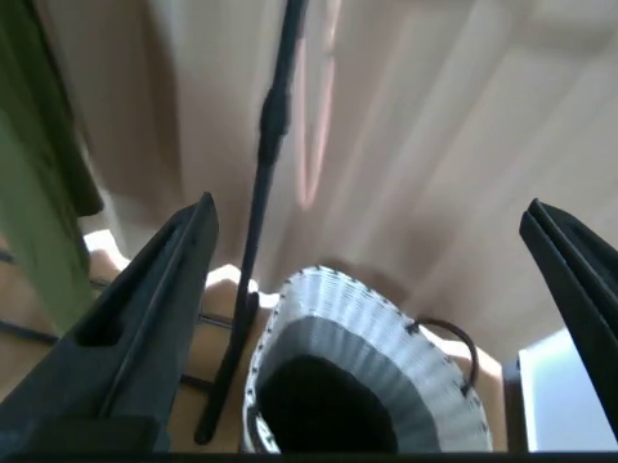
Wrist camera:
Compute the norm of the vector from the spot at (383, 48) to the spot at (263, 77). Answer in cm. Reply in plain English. Straight-line distance, the spot at (383, 48) to the spot at (263, 77): 19.2 cm.
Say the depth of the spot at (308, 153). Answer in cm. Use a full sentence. Along the camera's viewing axis, the spot at (308, 153) is 74.5 cm out.
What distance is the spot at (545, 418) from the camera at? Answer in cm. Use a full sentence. The spot at (545, 418) lies at roughly 100.1 cm from the camera.
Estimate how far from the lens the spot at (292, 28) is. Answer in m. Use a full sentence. In camera coordinates, the spot at (292, 28) has a depth of 0.426 m.
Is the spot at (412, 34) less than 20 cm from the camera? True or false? False.
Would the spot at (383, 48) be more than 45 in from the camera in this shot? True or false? False.
